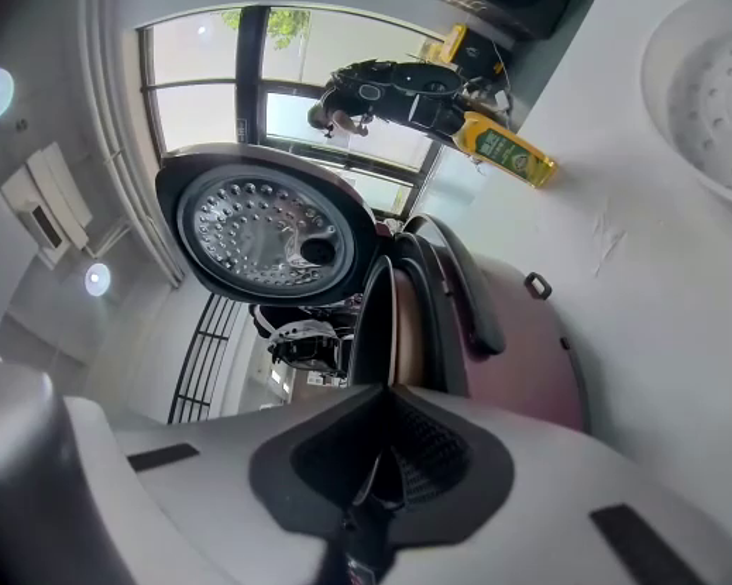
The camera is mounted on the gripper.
Depth to the point at column 442, row 207, please. [m] Use a full sentence.
As far as I can tell, the point at column 442, row 207 is 2.24m from the camera.

I'd like the distance from the camera to the point at column 449, row 305. [m] Use a full sentence.
The depth of the point at column 449, row 305 is 0.12m.

The point at column 298, row 144 from the point at column 442, row 207, distance (m)? Use a full sentence.
Between the point at column 298, row 144 and the point at column 442, row 207, the distance is 2.08m.

For the log: distance between the point at column 217, row 396 and the point at column 222, row 357 (m)? Use a full sentence.
Between the point at column 217, row 396 and the point at column 222, row 357, the distance is 0.86m.

In the actual world, the point at column 398, row 176 is how far from the point at column 449, row 305 (m)? Use a full sentence.
The segment joining the point at column 398, row 176 and the point at column 449, row 305 has a length of 3.18m.

What depth would a depth sensor at the camera report for the point at column 222, row 357 (m)? Use a full sentence.
From where the picture was taken, the point at column 222, row 357 is about 3.67m away.

Need to know how much deeper the point at column 234, row 382 is than the point at column 298, row 144. [m] Use a full sentence.
Seen from the camera, the point at column 234, row 382 lies further off than the point at column 298, row 144 by about 0.82m.

So how far away from us is the point at column 217, row 396 in this picture (m)? Use a full sentence.
The camera sees the point at column 217, row 396 at a depth of 3.02m.

